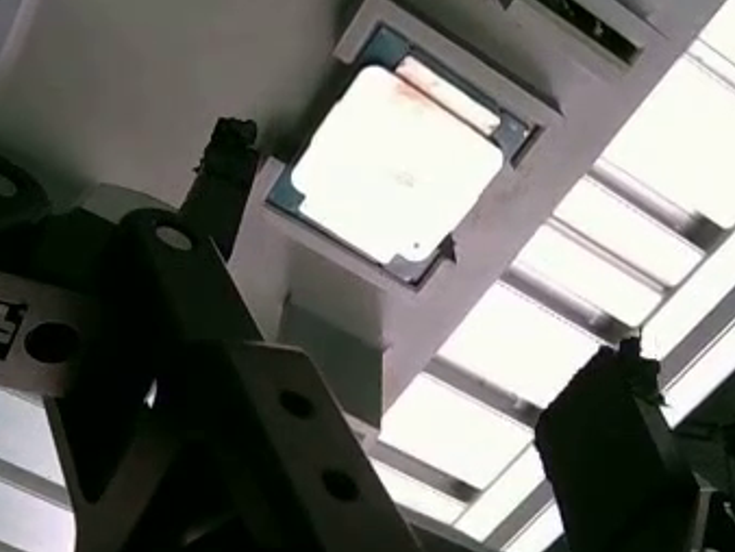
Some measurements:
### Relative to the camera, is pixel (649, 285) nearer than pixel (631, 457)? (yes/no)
no

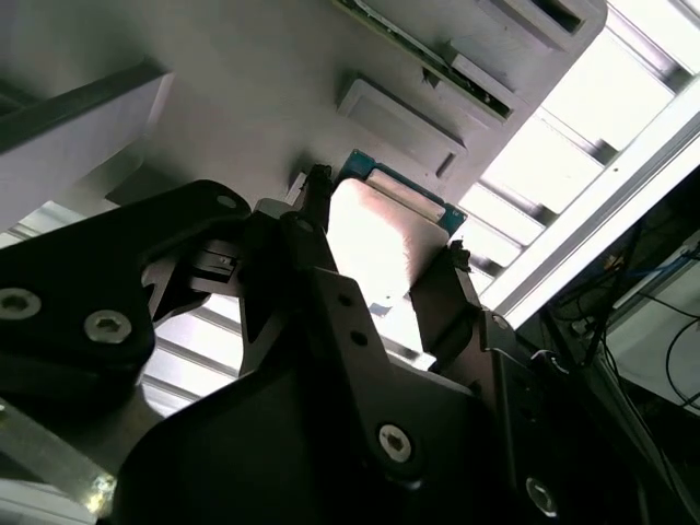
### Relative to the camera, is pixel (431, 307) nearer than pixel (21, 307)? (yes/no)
no

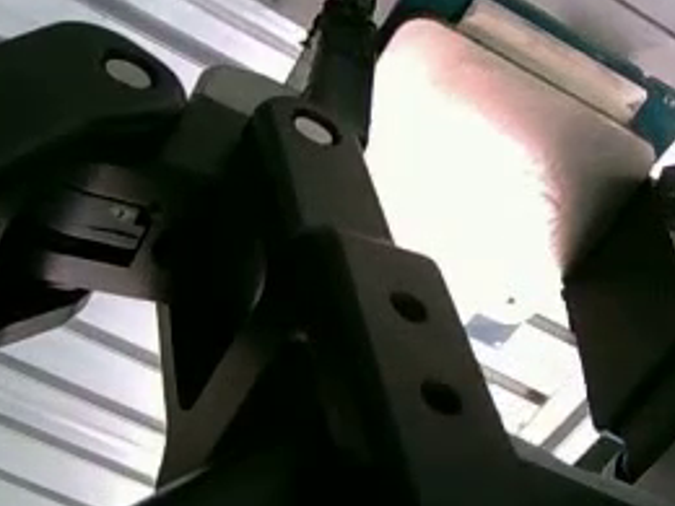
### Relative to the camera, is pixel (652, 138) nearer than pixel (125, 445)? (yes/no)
yes

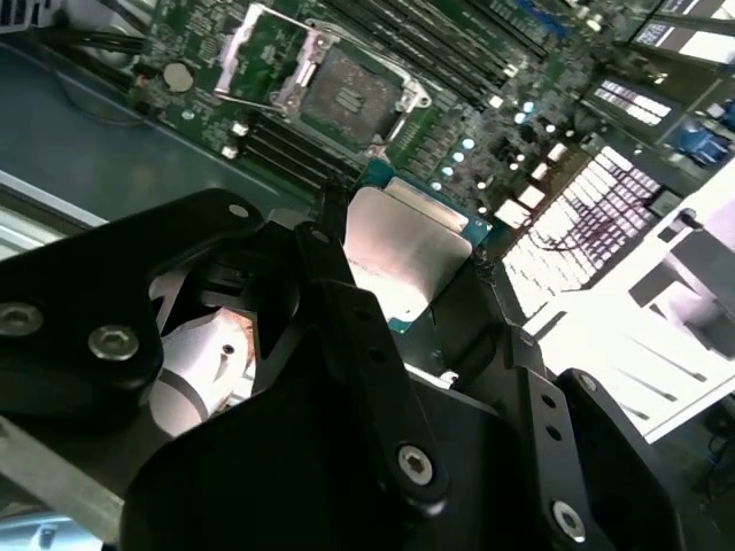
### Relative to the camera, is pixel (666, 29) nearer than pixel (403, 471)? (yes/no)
no

